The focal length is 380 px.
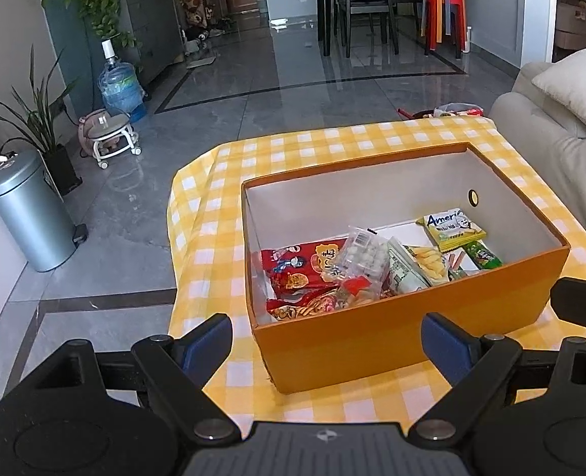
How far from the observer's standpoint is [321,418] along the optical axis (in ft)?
1.075

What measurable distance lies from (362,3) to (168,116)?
1.706m

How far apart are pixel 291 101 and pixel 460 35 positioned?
4.913 feet

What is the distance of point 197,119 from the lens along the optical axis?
6.899 feet

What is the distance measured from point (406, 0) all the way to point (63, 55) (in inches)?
109.38

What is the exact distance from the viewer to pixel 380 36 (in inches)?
117.50

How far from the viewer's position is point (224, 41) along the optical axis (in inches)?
155.27

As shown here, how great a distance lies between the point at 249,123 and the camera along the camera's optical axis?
75.79 inches

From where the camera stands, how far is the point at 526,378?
81mm

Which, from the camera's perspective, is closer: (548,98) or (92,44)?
(548,98)

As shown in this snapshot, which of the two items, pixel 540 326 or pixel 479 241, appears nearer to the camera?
pixel 540 326

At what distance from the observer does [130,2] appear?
2168 mm

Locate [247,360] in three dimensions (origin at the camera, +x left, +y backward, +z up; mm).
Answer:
(50, -387, -130)

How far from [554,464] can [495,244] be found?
0.446 meters

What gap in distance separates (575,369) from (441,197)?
1.476 feet

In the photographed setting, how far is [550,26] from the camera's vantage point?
171.5 cm

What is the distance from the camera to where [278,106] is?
2.057 m

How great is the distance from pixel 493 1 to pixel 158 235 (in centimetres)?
258.8

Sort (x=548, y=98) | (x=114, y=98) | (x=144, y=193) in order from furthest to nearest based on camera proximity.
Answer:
1. (x=114, y=98)
2. (x=144, y=193)
3. (x=548, y=98)

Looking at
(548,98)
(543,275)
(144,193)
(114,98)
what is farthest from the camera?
(114,98)

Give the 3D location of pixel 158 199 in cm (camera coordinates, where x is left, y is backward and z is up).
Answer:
(54.9, -147.1, 15.2)

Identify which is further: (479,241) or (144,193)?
(144,193)

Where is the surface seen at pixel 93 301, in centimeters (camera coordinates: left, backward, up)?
(63.9, -107.6, -20.1)
